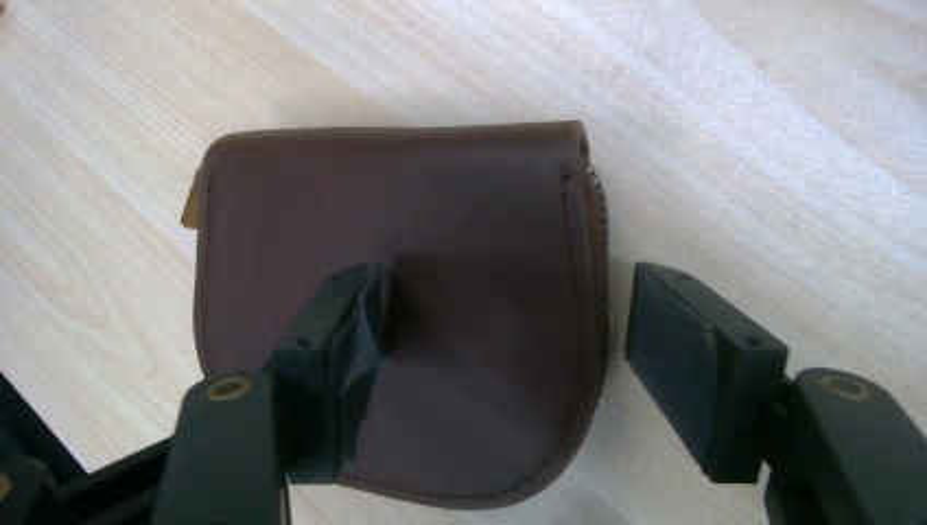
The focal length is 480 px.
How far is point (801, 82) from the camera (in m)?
0.100
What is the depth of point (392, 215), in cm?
11.7
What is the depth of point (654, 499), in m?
0.117
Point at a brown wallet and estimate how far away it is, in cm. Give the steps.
Location: (462, 204)
Opposite edges: (394, 129), (405, 497)
Size in the image = √((405 - 394)² + (497 - 129)²) = 368 px
Actual size ≈ 9.3 cm
Distance from the camera = focal length · actual size / size in the image = 480 · 9.3 / 368 = 12.1 cm
